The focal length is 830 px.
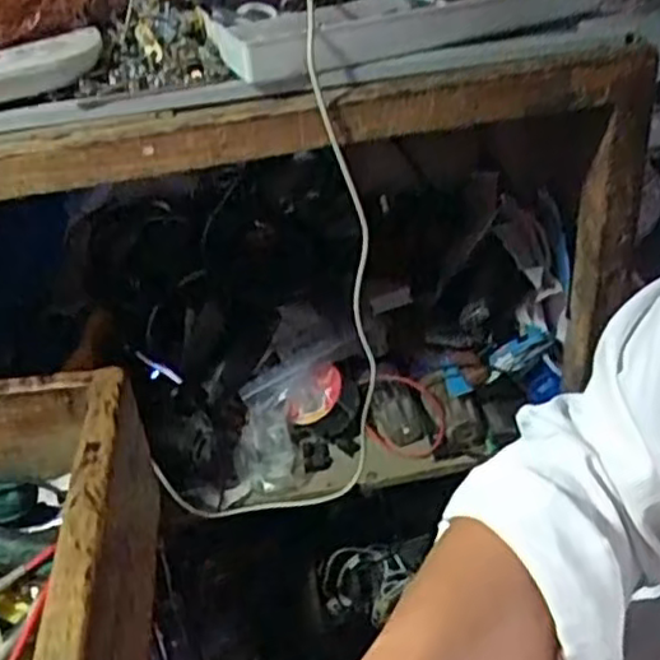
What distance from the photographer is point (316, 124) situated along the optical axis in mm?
535

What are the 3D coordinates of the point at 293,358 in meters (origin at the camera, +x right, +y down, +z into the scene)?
(-0.037, 0.029, 0.834)

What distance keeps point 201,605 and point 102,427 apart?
58.8 centimetres

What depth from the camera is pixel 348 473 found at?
31.96 inches

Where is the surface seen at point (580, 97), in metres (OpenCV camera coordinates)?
(0.166, -0.154, 0.549)

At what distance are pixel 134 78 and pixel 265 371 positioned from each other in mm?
356

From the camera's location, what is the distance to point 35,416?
48.1 cm

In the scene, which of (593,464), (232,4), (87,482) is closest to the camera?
(593,464)

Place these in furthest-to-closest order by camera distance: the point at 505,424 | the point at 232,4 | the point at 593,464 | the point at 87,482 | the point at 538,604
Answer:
the point at 505,424
the point at 232,4
the point at 87,482
the point at 593,464
the point at 538,604

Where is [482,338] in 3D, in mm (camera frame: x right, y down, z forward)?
(151, 8, 823)

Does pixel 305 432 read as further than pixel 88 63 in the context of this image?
Yes

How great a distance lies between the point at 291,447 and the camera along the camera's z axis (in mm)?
795

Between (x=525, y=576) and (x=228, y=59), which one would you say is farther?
(x=228, y=59)

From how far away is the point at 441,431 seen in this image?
2.600 feet

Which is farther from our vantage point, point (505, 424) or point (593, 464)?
point (505, 424)

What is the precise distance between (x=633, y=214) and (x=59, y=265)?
0.547m

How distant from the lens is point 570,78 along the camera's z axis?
1.769 feet

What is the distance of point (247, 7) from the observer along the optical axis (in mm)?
575

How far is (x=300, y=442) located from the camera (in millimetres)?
828

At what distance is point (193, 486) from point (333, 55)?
44.3cm

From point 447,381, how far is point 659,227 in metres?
0.260

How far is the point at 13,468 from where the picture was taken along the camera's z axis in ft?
1.668

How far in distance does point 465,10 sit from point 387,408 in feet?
1.297
